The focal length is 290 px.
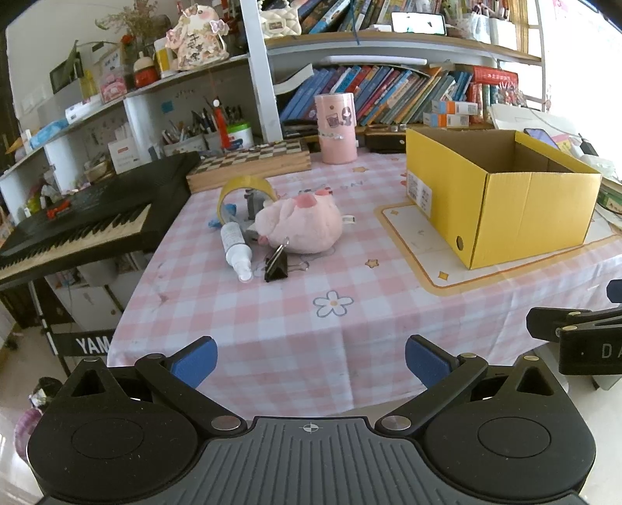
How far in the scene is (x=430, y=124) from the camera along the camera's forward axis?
74.9 centimetres

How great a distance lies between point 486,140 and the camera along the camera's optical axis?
0.406 meters

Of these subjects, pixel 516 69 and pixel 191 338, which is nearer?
pixel 191 338

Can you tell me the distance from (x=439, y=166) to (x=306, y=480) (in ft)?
1.208

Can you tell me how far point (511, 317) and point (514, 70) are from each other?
1.141 m

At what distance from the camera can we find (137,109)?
0.686 meters

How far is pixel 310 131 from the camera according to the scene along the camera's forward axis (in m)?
0.742

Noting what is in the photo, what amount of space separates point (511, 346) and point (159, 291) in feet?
1.633

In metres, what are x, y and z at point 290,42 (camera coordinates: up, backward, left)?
(0.579, -0.580, 0.059)

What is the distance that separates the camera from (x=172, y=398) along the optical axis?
0.219 ft

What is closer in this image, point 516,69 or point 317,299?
point 317,299

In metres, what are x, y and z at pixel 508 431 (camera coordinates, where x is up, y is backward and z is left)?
(-0.038, -0.048, -0.045)

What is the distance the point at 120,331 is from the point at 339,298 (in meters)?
0.269

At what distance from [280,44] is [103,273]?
3.352ft

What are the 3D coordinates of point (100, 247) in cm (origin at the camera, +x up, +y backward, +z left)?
(4.3, -50.0, 45.4)

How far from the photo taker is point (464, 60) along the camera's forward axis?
755mm

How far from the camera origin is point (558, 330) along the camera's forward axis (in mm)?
114

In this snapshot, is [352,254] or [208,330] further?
[352,254]

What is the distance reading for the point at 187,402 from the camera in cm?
6.6

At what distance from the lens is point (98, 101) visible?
0.622 metres

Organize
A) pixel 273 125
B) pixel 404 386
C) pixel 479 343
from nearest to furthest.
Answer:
pixel 479 343
pixel 404 386
pixel 273 125

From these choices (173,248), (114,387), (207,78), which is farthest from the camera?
(207,78)

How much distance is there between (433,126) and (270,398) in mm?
829
